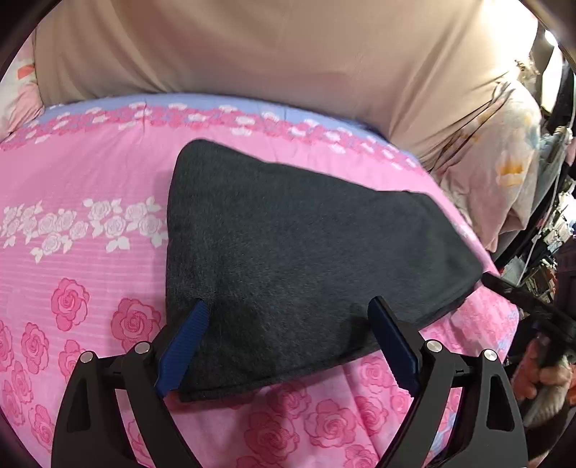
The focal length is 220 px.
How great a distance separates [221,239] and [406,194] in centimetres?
24.1

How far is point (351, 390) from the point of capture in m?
0.125

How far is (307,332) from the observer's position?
0.122m

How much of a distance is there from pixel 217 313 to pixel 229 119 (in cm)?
36.0

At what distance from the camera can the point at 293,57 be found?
338mm

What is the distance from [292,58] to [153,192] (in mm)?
390

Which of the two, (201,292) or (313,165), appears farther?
(313,165)

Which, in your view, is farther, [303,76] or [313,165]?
[303,76]

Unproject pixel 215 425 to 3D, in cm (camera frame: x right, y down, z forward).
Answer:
(-4.1, 10.2, 8.8)

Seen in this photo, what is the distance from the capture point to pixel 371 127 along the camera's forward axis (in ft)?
1.971

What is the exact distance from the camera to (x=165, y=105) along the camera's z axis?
326mm

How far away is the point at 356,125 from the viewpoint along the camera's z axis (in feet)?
1.926

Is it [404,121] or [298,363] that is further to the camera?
[404,121]

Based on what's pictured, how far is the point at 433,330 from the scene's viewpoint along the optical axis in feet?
0.620

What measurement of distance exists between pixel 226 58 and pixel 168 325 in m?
0.476

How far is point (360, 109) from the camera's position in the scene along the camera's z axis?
1.752 feet

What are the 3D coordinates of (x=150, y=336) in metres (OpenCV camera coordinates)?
(-0.085, 0.058, 0.109)
